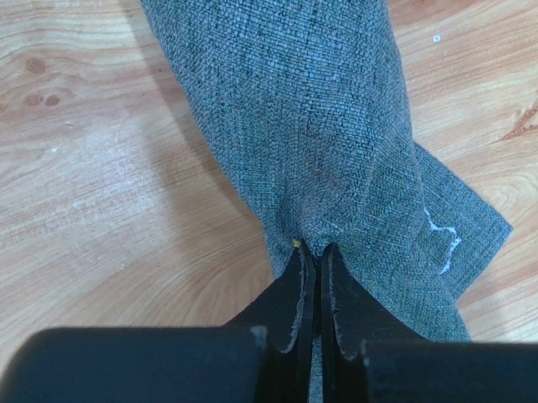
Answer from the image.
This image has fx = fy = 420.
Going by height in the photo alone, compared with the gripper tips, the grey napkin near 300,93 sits higher.
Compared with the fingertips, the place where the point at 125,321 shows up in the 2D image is lower.
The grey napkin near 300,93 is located 61 millimeters from the end effector's fingertips.
